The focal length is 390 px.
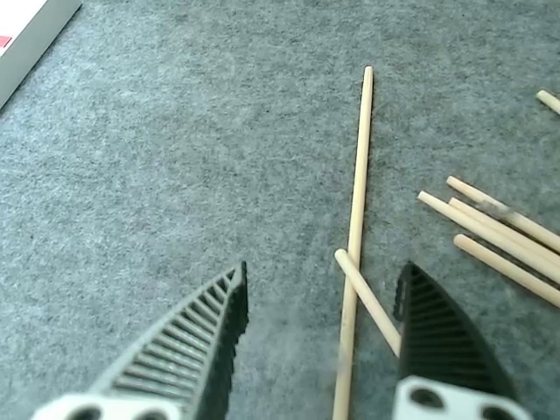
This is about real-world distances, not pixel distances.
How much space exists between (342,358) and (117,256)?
0.389 ft

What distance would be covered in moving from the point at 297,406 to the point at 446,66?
191 mm

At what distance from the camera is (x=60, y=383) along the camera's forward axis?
174 millimetres

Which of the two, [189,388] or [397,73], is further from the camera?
[397,73]

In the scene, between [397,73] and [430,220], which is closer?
[430,220]

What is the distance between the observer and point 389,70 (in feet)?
0.74

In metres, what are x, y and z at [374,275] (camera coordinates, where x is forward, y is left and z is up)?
(0.176, -0.042, -0.029)

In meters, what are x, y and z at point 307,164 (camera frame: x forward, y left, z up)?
(0.206, -0.015, 0.023)

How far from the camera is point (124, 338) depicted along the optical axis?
17.9 centimetres

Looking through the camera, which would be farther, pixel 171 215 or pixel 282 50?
pixel 282 50

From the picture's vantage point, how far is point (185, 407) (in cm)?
7.6

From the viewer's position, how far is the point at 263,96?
0.759 feet

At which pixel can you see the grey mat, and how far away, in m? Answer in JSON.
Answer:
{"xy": [158, 157], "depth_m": 0.223}

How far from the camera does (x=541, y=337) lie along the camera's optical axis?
0.15 m

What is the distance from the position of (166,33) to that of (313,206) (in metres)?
0.17

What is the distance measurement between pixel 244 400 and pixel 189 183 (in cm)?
11.0

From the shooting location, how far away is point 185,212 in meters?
0.20

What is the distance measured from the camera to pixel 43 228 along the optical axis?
212 mm
